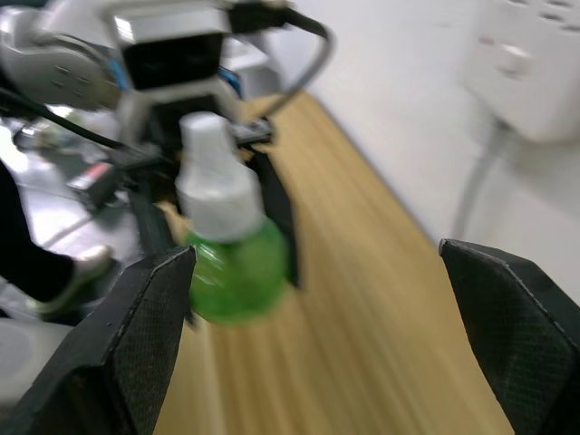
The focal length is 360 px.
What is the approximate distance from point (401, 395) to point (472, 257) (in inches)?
9.51

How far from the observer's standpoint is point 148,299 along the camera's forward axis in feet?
0.234

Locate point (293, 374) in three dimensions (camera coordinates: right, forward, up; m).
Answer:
(0.003, 0.298, -0.133)

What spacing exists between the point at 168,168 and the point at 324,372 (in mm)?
223

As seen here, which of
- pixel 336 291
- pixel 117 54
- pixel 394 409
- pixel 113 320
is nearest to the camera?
pixel 113 320

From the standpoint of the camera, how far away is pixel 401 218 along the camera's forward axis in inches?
16.89

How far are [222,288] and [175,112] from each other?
0.090 m

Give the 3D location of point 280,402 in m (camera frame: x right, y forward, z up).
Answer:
(-0.007, 0.283, -0.148)

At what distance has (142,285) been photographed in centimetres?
7.2

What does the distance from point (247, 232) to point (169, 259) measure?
5.1 centimetres

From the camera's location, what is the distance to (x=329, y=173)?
1.651 ft

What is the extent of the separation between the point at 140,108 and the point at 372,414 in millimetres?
269

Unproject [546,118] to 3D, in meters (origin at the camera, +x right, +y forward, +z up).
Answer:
(0.146, 0.197, 0.056)

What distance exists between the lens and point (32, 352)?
0.321 m

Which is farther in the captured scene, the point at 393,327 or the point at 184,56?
the point at 393,327

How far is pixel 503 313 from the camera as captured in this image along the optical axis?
74 mm

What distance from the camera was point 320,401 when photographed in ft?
0.927

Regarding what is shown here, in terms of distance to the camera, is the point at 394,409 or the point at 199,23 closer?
the point at 199,23

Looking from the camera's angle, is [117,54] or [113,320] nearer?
[113,320]

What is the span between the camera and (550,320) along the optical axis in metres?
0.062

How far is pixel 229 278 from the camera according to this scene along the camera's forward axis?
0.139m

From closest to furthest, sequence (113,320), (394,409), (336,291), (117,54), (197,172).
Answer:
(113,320), (197,172), (117,54), (394,409), (336,291)
